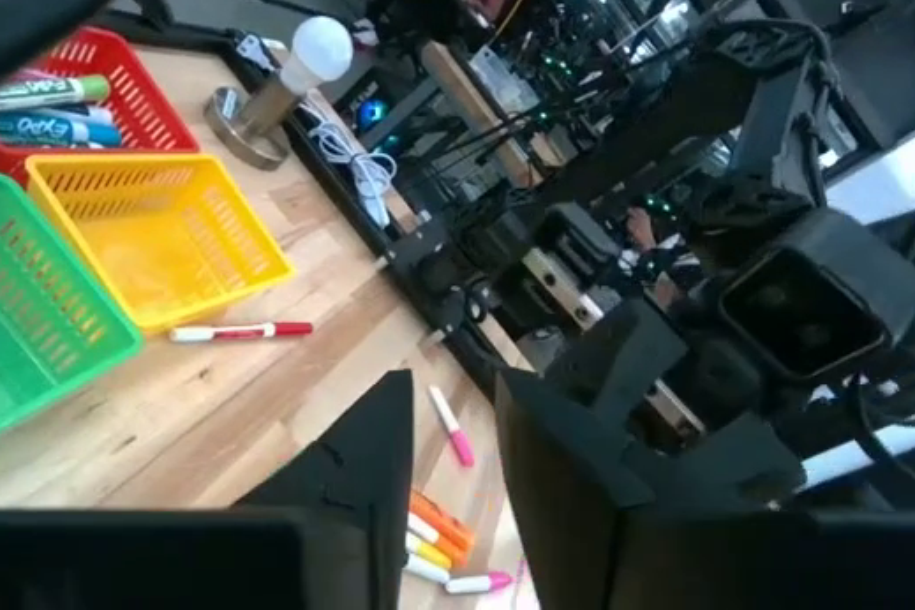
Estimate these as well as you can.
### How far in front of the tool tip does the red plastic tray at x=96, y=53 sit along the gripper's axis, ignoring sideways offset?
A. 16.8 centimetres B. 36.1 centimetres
B

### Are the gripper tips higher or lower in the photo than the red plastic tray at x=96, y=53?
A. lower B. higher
A

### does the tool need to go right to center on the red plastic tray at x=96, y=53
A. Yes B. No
B

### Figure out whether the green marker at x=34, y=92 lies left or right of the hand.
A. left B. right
A

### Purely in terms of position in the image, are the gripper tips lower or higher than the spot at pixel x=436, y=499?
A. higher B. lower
A

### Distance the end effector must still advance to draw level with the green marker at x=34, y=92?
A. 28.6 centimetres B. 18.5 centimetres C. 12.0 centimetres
A

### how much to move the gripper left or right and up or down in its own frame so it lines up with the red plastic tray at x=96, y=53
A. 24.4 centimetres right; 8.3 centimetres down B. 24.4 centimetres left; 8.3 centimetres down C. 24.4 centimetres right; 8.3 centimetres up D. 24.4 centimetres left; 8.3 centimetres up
D

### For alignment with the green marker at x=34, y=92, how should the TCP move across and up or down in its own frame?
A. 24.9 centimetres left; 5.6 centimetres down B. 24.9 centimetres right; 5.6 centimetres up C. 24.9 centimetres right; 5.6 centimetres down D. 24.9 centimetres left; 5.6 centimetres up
D

